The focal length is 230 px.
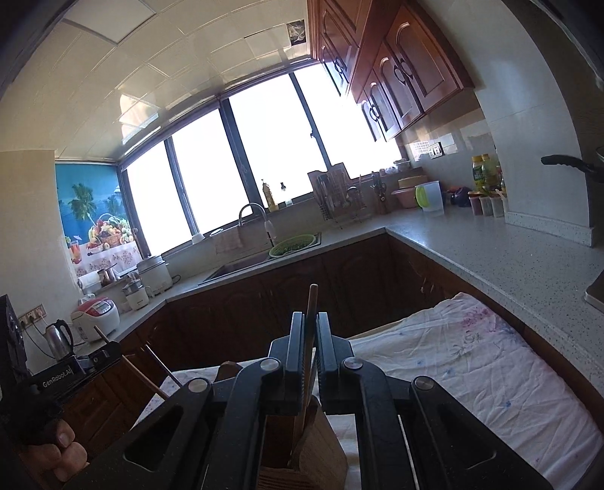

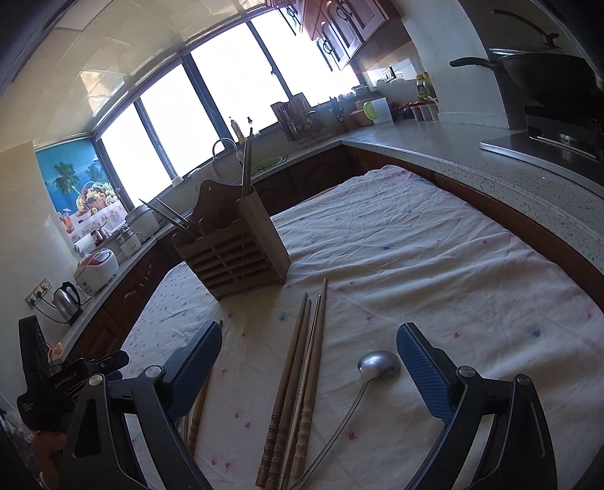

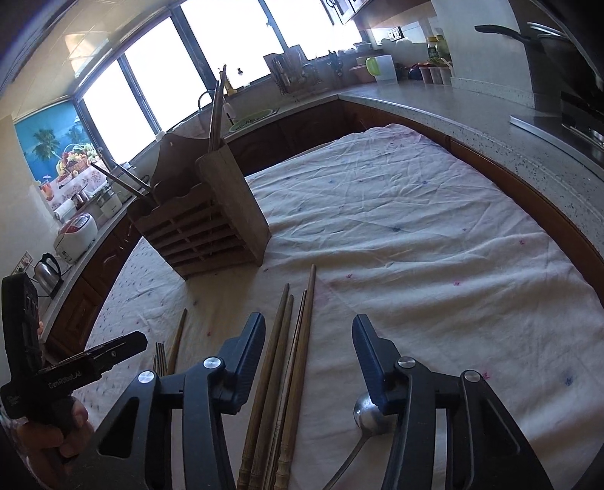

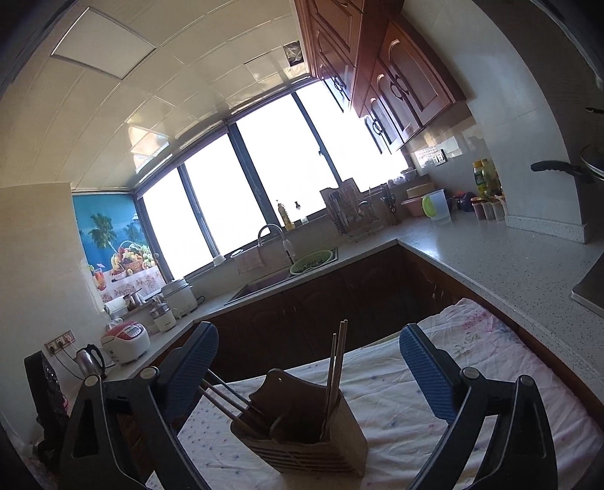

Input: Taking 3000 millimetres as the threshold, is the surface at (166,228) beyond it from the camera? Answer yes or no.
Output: no
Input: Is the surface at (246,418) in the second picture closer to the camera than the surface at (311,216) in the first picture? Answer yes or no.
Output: yes
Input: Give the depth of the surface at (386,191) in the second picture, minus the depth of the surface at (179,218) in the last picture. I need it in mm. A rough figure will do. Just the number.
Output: -1647
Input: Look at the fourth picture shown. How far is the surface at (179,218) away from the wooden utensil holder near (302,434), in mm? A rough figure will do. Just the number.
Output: 2364
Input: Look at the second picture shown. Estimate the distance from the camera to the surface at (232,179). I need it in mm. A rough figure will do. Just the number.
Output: 1778
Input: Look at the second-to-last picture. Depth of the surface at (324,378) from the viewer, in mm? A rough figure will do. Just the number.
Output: 150
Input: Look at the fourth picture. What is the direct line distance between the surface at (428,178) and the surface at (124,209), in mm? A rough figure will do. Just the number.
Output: 2890
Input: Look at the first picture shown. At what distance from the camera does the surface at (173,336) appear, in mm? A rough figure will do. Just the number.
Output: 1274
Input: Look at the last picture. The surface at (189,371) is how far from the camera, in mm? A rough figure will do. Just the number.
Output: 77
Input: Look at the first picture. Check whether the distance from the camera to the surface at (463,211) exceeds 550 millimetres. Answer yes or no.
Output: yes
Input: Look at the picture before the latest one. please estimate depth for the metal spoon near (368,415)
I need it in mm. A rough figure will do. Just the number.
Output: 113
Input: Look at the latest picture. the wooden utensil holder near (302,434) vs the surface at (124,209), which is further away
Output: surface at (124,209)
